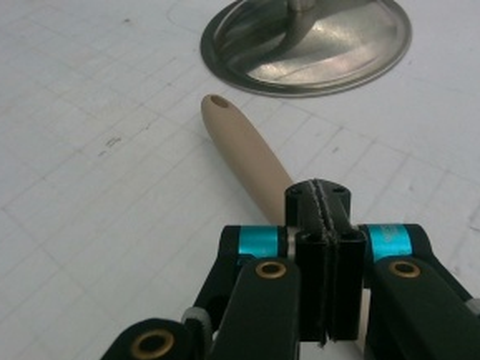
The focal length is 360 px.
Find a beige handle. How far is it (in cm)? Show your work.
Pixel: (249, 156)
Edges: (231, 168), (266, 144)
Size in pixels = √((266 − 231)² + (168 − 144)²) = 42 px
Physical size ≈ 2.1 cm
Distance from the camera = focal length × physical size / size in pixels = 360 × 2.1 / 42 = 18.0 cm
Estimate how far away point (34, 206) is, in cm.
18.5
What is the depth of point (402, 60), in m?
0.226
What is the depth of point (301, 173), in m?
0.180
